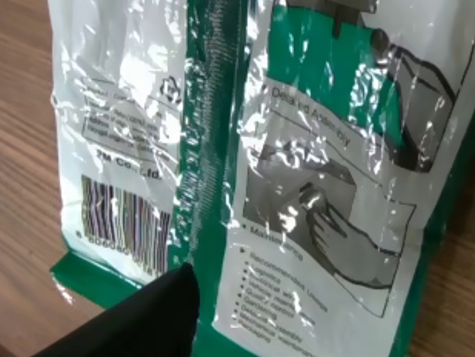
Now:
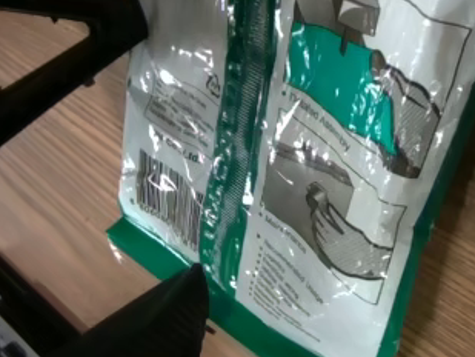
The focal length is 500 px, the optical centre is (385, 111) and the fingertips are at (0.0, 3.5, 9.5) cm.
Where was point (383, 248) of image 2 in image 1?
[390, 253]
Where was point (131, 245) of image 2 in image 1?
[82, 283]
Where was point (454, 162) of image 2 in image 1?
[469, 152]
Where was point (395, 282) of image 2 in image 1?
[403, 292]
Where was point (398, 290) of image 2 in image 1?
[407, 301]
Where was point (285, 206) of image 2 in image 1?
[274, 213]
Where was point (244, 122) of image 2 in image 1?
[215, 127]
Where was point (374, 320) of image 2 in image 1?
[379, 335]
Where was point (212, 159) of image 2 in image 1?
[178, 172]
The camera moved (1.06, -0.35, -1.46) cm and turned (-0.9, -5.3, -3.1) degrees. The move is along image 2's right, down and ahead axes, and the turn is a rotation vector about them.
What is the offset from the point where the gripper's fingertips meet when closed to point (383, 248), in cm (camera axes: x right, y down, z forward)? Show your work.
Same point in image 1: (390, 253)
Lens distortion: small
Without the rotation = (390, 253) rotated by (0.9, 5.3, 3.1) degrees = (429, 246)
Disparity in x = 429 − 383 = 46 px
Pixels from centre = 429 − 385 = 44 px
Depth = (focal length × move right − pixels from centre × move ahead) ÷ disparity = (500 × 1.06 − 44 × (-1.46)) ÷ 46 = (530 − (-64.24)) ÷ 46 = 594.24 ÷ 46 = 12.9 cm
Right of the camera = (x − centre x) × depth ÷ focal length = (383 − 385) × 12.9 ÷ 500 = -0.1 cm
Down from the camera = (y − centre y) × depth ÷ focal length = (248 − 111) × 12.9 ÷ 500 = 3.5 cm
From the fingertips = (right, down, depth) − fingertips = (-0.1, 3.5, 12.9) − (0.0, 3.5, 9.5) = (-0.1, 0.0, 3.4) cm
Would closing now pinch that exact spot? no
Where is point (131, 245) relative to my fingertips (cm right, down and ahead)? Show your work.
Same point in image 1: (82, 283)
Lens distortion: small
Without the rotation = (82, 283) rotated by (0.9, 5.3, 3.1) degrees = (135, 251)
Disparity in y = 251 − 245 = 6 px, too small to triangulate
Depth ≈ 21.6 cm
Right of the camera = (x − centre x) × depth ÷ focal length = (131 − 385) × 21.6 ÷ 500 = -11.0 cm
Down from the camera = (y − centre y) × depth ÷ focal length = (245 − 111) × 21.6 ÷ 500 = 5.8 cm
From the fingertips = (right, down, depth) − fingertips = (-11.0, 5.8, 21.6) − (0.0, 3.5, 9.5) = (-11.0, 2.3, 12.1) cm
Would closing now pinch that exact spot? no
